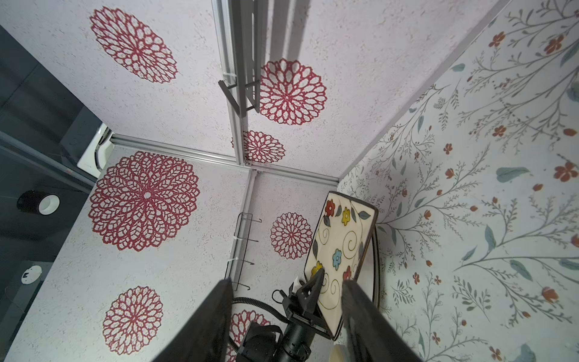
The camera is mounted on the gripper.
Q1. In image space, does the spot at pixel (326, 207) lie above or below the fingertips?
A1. Above.

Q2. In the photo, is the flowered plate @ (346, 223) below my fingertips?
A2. No.

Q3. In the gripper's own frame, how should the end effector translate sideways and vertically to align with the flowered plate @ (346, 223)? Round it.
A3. 12 cm to the right, 17 cm down.

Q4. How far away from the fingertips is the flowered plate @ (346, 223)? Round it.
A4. Roughly 33 cm.

